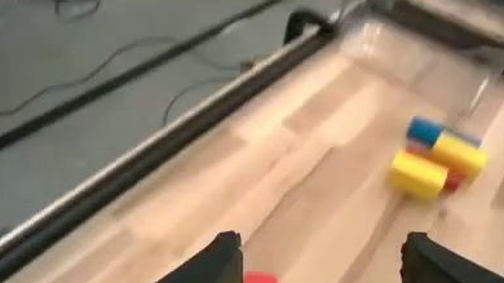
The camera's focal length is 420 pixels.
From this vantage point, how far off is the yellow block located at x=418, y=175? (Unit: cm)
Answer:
The yellow block located at x=418, y=175 sits about 45.9 centimeters away.
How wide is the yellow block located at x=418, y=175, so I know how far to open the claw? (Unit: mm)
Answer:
That'd be about 58 millimeters.
